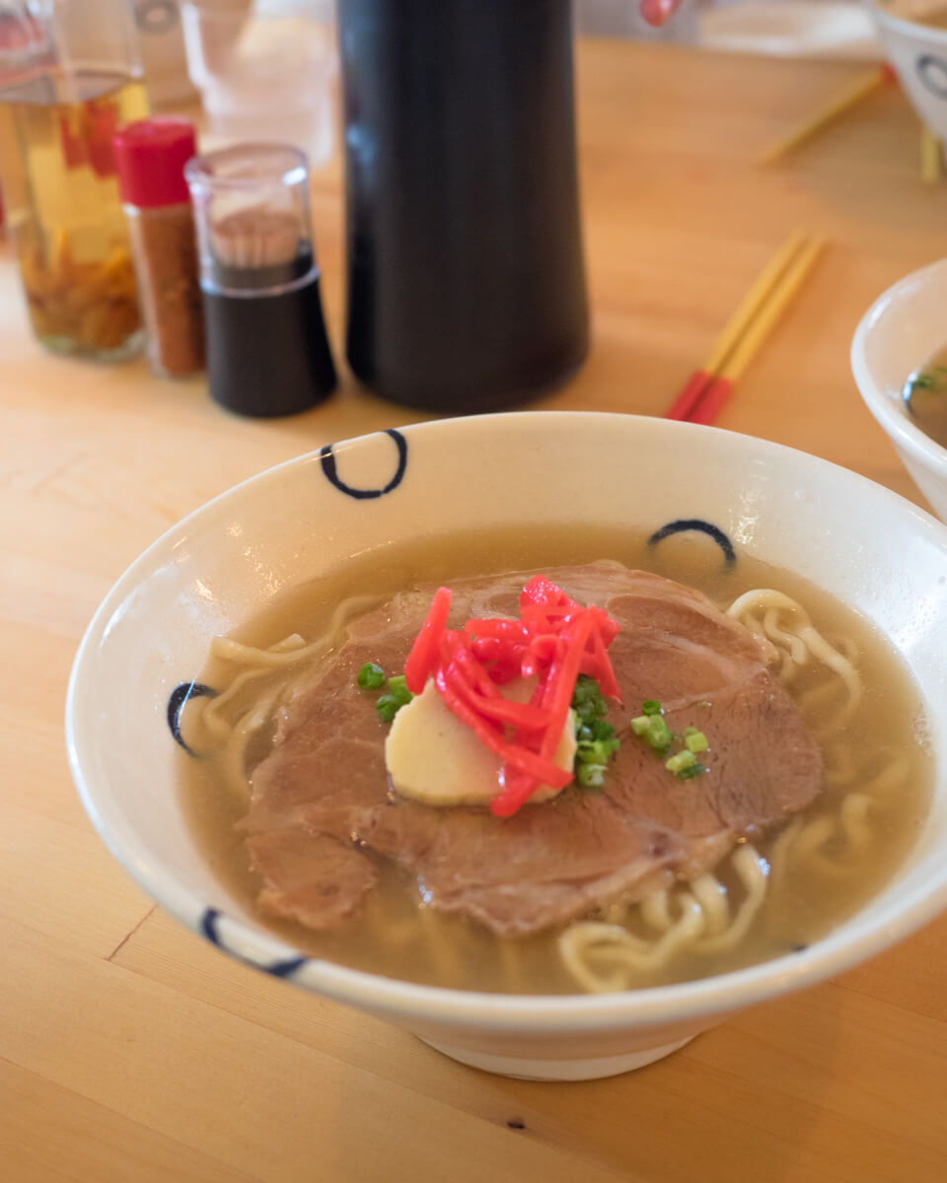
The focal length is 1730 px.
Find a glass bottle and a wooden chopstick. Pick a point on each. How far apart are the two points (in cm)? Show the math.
Glass bottle: pixel (260, 280), depth ≈ 57.3 cm
Wooden chopstick: pixel (738, 326), depth ≈ 62.7 cm
Offset in the image plane ≈ 16.6 cm
Depth offset = 62.7 - 57.3 = 5.4 cm
Straight-line distance = sqrt(offset in the image plane^2 + depth offset^2) = sqrt(16.6^2 + 5.4^2) = 17.5 cm
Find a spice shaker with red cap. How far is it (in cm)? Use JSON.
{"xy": [164, 239], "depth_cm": 59.8}
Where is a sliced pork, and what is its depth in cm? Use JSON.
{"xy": [548, 838], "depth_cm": 39.1}
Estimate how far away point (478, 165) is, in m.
0.544
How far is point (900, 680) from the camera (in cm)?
42.8
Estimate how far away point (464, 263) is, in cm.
55.5
